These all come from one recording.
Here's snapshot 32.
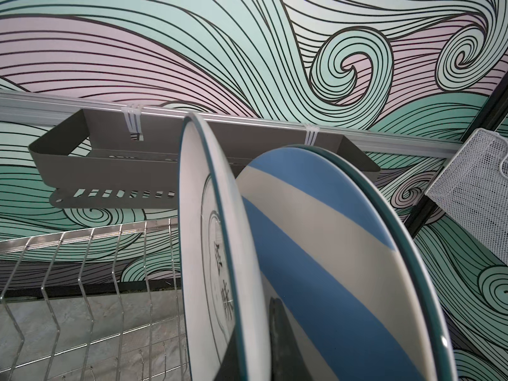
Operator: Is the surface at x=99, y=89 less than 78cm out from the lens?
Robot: yep
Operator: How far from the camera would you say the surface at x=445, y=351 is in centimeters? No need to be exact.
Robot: roughly 7cm
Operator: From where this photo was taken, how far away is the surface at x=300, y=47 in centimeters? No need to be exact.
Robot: roughly 32cm
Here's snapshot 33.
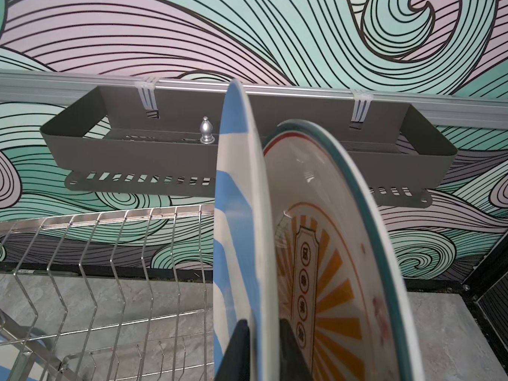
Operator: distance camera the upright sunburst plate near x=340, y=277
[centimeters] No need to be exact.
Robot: roughly 11cm
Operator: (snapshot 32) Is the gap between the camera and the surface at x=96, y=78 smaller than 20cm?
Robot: nope
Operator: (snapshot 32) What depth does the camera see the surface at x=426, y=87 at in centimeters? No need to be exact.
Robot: roughly 38cm
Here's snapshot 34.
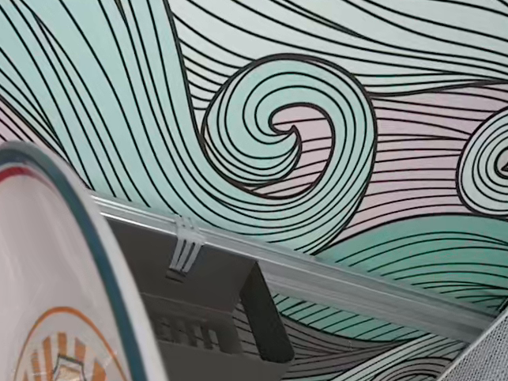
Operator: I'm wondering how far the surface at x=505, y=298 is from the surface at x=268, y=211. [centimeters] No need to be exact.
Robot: roughly 30cm
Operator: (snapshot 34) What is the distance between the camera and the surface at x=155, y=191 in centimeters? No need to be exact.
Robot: roughly 44cm
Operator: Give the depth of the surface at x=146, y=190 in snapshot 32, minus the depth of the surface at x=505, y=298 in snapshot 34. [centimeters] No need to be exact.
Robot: -36cm
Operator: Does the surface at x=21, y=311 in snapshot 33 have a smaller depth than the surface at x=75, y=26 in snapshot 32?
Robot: nope
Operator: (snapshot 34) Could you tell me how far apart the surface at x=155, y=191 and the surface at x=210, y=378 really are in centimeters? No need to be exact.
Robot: roughly 16cm
